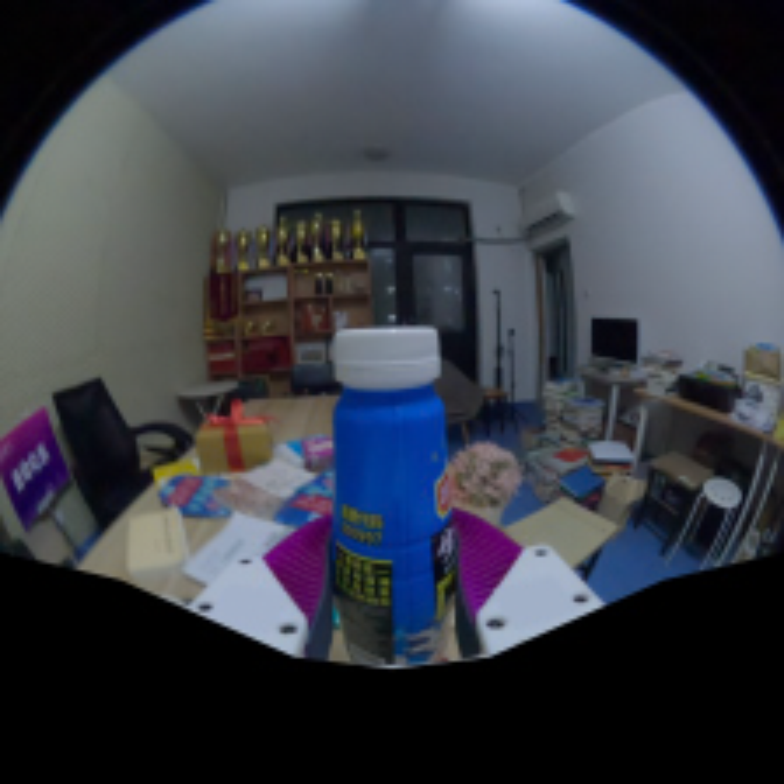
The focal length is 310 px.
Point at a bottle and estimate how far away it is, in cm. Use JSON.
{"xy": [393, 544], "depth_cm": 9.2}
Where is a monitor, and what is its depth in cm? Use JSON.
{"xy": [610, 337], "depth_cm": 210.7}
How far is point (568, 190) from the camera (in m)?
2.31
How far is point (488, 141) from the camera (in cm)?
225.2
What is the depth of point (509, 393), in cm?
370.3
